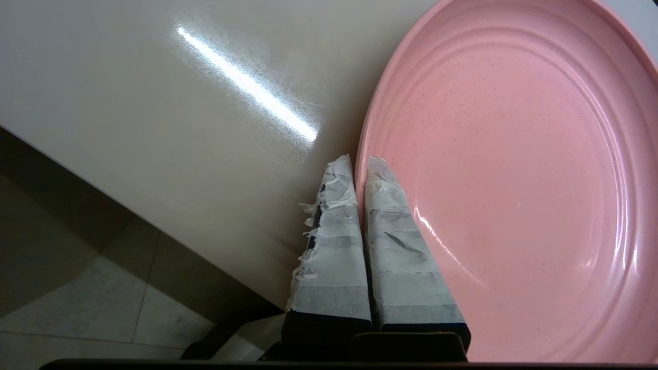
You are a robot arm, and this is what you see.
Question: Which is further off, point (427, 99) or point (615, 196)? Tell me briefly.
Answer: Point (615, 196) is deeper.

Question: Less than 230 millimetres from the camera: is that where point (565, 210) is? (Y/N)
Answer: Y

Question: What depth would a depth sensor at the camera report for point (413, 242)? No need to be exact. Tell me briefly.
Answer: It's 96 millimetres away.

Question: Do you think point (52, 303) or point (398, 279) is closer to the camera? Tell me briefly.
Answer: Point (398, 279) is nearer.

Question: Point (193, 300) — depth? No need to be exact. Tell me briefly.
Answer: 952 millimetres from the camera.

